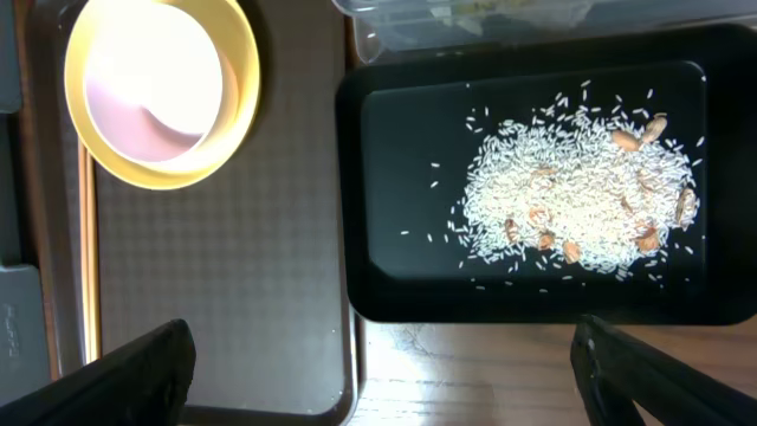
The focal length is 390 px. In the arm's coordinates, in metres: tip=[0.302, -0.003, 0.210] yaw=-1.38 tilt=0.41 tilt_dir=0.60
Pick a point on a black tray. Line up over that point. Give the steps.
Black tray: at (406, 102)
Where the gripper would land: (422, 241)
Error right in the picture ≈ -0.014 m
Error up in the picture ≈ 0.111 m
Picture right, in the arm's axes = (cos(yaw), sin(yaw)) = (cos(-1.38), sin(-1.38)) = (0.190, -0.982)
Picture up, in the arm's axes = (-sin(yaw), cos(yaw)) = (0.982, 0.190)
Move = error right * picture right + error up * picture up = -0.014 * (0.190, -0.982) + 0.111 * (0.982, 0.190) = (0.106, 0.035) m
Goal = tip + move = (0.302, -0.003) + (0.106, 0.035) = (0.408, 0.032) m
Length of the move = sqrt(0.106^2 + 0.035^2) = 0.112 m
Already lined up (within 0.02 m)? 0.112 >= 0.02, so no
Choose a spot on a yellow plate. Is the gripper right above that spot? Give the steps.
Yellow plate: at (154, 178)
Where the gripper would land: (422, 241)
Error right in the picture ≈ -0.235 m
Error up in the picture ≈ 0.050 m
Picture right, in the arm's axes = (cos(yaw), sin(yaw)) = (cos(-1.38), sin(-1.38)) = (0.190, -0.982)
Picture up, in the arm's axes = (-sin(yaw), cos(yaw)) = (0.982, 0.190)
Move = error right * picture right + error up * picture up = -0.235 * (0.190, -0.982) + 0.050 * (0.982, 0.190) = (0.004, 0.240) m
Goal = tip + move = (0.302, -0.003) + (0.004, 0.240) = (0.306, 0.237) m
Length of the move = sqrt(0.004^2 + 0.240^2) = 0.240 m
Lined up (within 0.02 m)? 0.240 >= 0.02, so no
